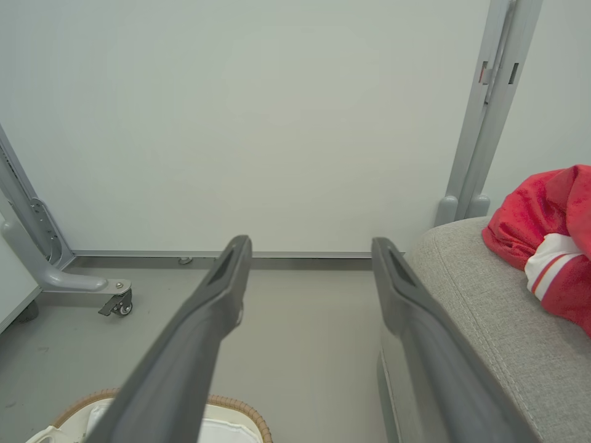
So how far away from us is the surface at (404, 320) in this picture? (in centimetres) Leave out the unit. 7.7
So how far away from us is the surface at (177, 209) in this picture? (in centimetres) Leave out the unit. 71.7
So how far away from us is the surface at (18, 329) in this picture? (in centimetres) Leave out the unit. 69.1
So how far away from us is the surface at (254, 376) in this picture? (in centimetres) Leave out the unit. 57.2
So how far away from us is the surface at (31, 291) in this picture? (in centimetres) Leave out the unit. 66.4
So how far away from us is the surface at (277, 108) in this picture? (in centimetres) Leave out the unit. 57.8
